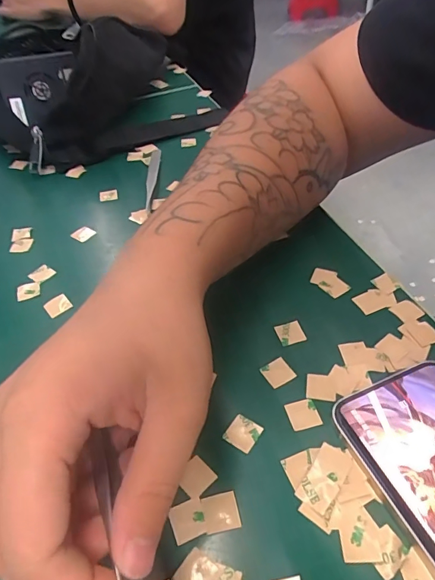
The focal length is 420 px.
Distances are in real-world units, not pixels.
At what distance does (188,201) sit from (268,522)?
156mm

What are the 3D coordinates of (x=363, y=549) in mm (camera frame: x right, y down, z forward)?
(59, 106, 170)

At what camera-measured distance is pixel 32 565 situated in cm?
12.0

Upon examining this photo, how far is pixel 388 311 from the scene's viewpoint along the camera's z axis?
0.840 feet

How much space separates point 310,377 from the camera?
22.8cm

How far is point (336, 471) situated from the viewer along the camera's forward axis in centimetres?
19.0

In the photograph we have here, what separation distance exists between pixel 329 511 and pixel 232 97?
115.8 cm

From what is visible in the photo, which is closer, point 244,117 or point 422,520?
point 422,520

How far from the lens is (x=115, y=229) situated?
0.339 metres

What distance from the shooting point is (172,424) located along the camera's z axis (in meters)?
0.151

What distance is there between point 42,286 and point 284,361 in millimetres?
177

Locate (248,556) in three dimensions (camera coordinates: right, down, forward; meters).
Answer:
(0.013, 0.109, 0.171)

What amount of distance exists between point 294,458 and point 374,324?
0.317 ft

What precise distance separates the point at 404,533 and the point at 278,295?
0.473 feet

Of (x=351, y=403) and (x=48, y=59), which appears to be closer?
(x=351, y=403)

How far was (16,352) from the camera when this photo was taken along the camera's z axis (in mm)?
258

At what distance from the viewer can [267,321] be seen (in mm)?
256

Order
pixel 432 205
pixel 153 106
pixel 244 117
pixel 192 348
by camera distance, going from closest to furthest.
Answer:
pixel 192 348
pixel 244 117
pixel 153 106
pixel 432 205

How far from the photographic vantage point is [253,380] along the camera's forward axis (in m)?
0.229

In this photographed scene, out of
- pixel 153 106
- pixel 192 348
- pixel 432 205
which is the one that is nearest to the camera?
pixel 192 348

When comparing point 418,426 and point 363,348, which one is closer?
point 418,426

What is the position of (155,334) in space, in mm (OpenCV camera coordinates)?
(-24, 17, 159)

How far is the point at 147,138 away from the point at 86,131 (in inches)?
2.43
